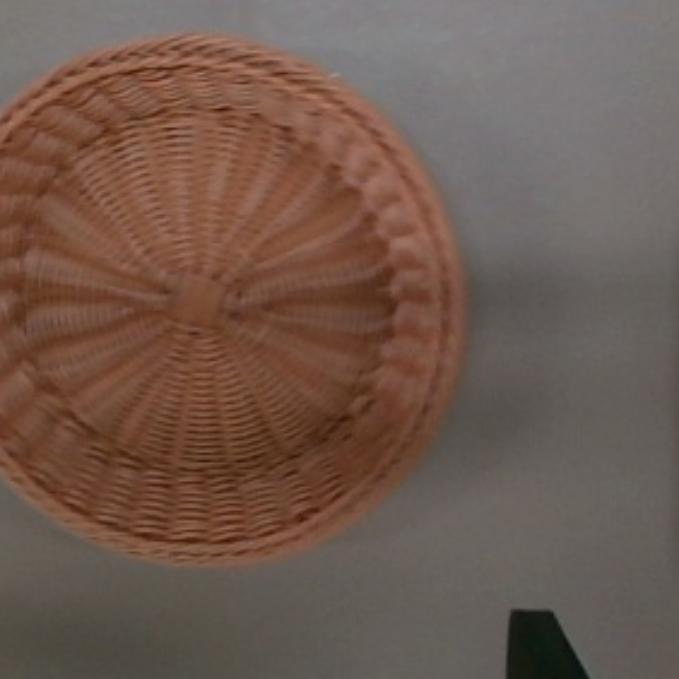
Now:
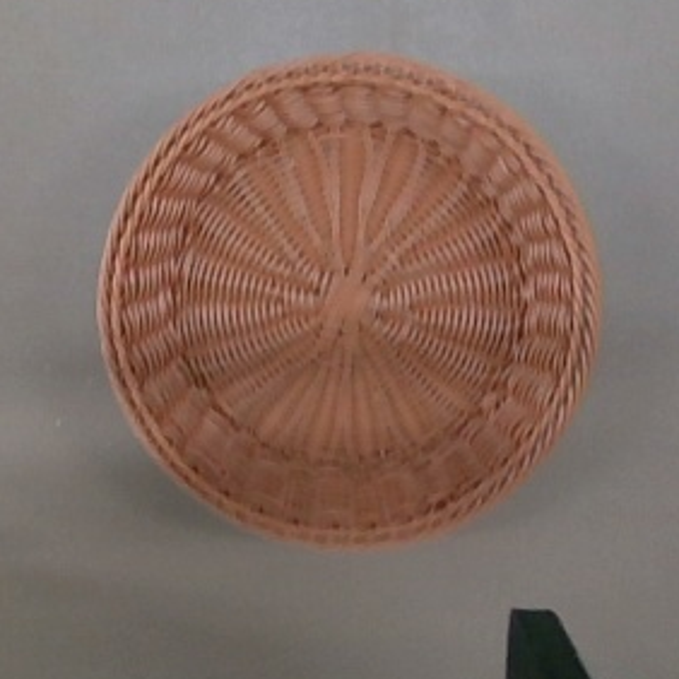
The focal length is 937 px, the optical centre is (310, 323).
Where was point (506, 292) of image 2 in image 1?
[371, 288]
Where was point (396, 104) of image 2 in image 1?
[241, 88]
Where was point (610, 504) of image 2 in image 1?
[495, 511]
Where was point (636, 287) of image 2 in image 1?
[516, 280]
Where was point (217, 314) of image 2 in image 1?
[66, 316]
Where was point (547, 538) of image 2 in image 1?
[429, 546]
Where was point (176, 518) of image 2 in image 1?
[39, 530]
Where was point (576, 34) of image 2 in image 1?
[442, 5]
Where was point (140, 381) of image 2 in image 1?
out of view
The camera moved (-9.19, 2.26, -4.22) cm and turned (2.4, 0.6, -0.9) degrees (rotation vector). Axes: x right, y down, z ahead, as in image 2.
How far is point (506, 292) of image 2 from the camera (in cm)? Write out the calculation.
Match in image 1: (371, 288)
Lens distortion: small
Without the rotation = (371, 288) rotated by (-2.4, -0.6, 0.9) degrees = (361, 328)
Shift in x = 361 − 506 = -145 px
Pixels from centre = 361 − 310 = 51 px
Depth = (focal length × move right − pixels from centre × move ahead) / shift = (937 × (-9.19) − 51 × (-4.22)) / (-145) = (-8611.03 − (-215.22)) / (-145) = -8395.81 / (-145) = 57.9 cm
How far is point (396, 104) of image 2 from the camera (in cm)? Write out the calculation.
Match in image 1: (241, 88)
Lens distortion: small
Without the rotation = (241, 88) rotated by (-2.4, -0.6, 0.9) degrees = (235, 128)
Shift in x = 235 − 396 = -161 px
Pixels from centre = 235 − 310 = -75 px
Depth = (focal length × move right − pixels from centre × move ahead) / shift = (937 × (-9.19) − (-75) × (-4.22)) / (-161) = (-8611.03 − 316.5) / (-161) = -8927.53 / (-161) = 55.5 cm
